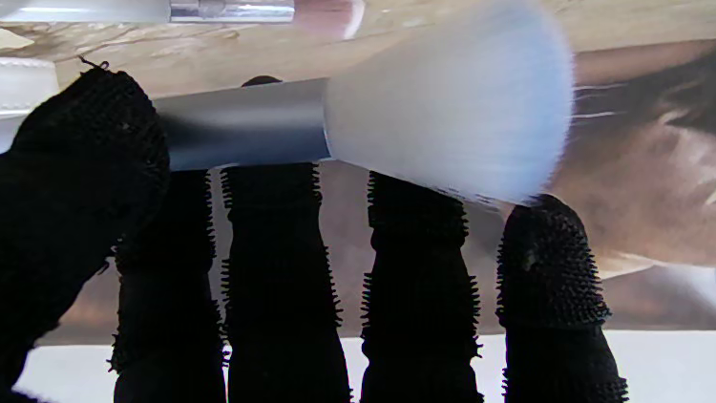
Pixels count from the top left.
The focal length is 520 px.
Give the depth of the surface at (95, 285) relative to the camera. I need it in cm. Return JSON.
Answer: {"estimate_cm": 46.3}
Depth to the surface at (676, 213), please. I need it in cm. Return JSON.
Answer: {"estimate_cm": 41.3}
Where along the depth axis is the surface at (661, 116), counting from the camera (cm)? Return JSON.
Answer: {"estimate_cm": 41.6}
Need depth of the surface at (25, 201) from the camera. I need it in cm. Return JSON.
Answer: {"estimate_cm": 5.8}
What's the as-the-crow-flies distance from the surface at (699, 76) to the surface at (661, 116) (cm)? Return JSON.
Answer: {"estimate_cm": 4.0}
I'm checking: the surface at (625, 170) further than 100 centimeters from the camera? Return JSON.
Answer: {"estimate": false}
